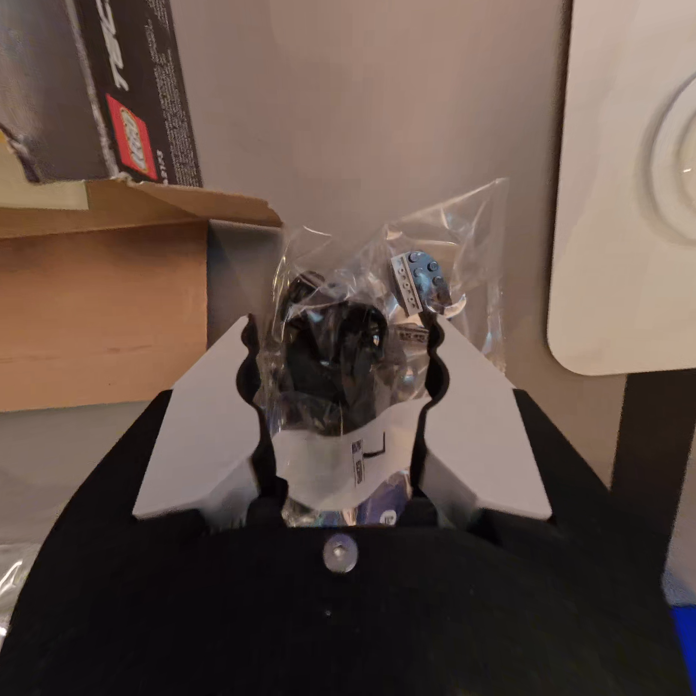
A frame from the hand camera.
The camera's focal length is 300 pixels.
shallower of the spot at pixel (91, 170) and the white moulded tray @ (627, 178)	The spot at pixel (91, 170)
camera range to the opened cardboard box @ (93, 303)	7 inches
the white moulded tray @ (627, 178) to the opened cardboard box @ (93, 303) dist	11 inches
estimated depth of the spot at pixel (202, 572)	2 inches
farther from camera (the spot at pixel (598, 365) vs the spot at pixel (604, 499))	The spot at pixel (598, 365)
